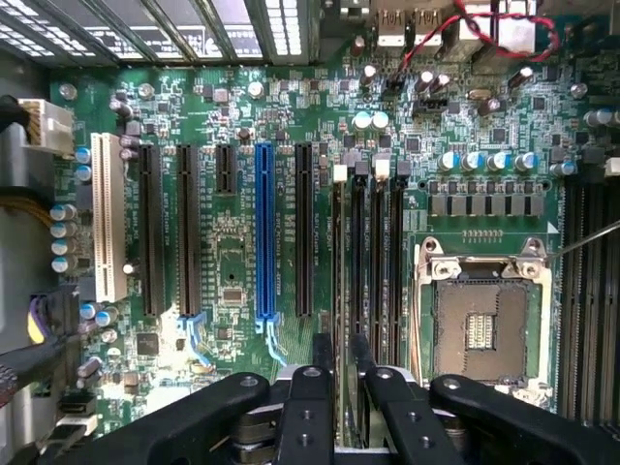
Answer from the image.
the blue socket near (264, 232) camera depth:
19.9 cm
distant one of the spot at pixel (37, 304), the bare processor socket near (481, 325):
the bare processor socket near (481, 325)
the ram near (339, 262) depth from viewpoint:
20.2 cm
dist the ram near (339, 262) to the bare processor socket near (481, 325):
8.5 cm
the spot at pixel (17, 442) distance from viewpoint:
19.6 cm
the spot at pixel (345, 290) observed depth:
20.4 cm
